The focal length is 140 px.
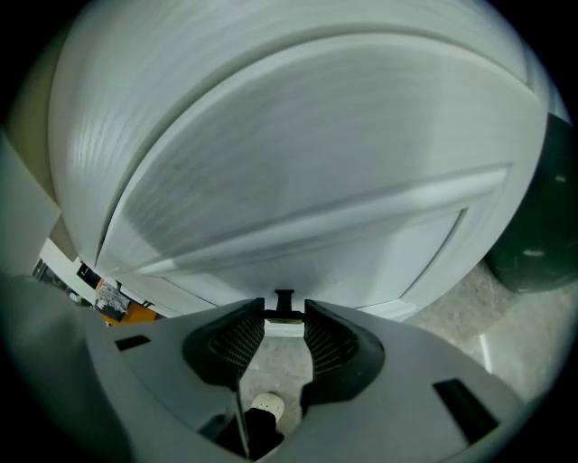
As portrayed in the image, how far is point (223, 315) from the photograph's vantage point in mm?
69

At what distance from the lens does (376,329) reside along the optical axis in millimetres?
53

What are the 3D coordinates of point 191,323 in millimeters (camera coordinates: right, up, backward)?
(-50, -47, -54)

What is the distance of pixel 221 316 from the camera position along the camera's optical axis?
0.222 ft

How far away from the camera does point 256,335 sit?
0.295ft

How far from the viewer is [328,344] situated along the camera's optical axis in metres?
0.068

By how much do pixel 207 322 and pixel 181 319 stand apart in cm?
1.5

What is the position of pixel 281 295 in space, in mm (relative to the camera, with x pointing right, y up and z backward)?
(-5, -52, -106)

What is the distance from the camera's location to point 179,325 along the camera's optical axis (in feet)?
0.159

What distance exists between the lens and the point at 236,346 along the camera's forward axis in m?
0.066

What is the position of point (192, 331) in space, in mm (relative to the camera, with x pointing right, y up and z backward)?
(-45, -47, -48)

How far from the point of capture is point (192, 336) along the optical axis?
0.044 metres

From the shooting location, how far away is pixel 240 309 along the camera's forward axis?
0.079 m
